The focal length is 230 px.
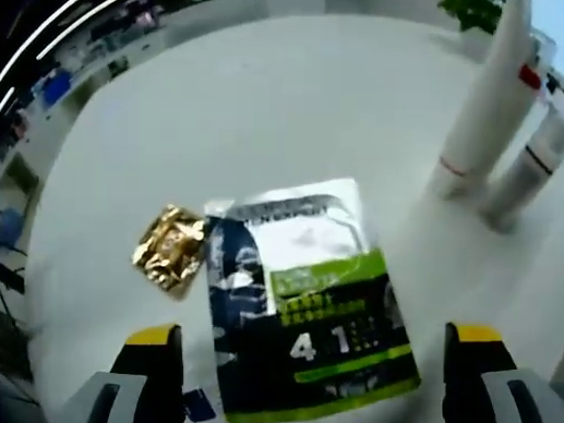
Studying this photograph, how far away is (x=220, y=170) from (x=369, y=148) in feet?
0.451

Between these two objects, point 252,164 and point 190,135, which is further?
point 190,135

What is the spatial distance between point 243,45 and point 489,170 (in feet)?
1.827

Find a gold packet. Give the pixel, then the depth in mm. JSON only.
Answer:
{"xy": [167, 248], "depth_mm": 164}

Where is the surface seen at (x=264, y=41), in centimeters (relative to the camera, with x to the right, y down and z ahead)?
(-5.4, -41.3, 45.2)

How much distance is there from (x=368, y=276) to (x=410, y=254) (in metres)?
0.037

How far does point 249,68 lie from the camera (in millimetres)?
344

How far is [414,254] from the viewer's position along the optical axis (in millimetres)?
140

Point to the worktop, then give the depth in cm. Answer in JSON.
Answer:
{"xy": [263, 113], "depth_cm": 24.8}

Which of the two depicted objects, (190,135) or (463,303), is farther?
(190,135)

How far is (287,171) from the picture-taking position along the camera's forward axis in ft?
0.633

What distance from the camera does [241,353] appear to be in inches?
4.56

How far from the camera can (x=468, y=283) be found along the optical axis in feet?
0.393

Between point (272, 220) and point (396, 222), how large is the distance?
0.091 metres

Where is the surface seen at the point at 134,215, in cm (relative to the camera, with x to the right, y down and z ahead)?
(-14.2, 0.1, 19.0)

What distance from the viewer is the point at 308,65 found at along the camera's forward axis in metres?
0.325

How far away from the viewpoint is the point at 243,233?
161mm

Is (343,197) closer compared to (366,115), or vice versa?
(343,197)

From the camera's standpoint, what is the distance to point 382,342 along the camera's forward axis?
0.110m

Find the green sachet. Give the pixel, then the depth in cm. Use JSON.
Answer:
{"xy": [306, 318], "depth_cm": 12.4}
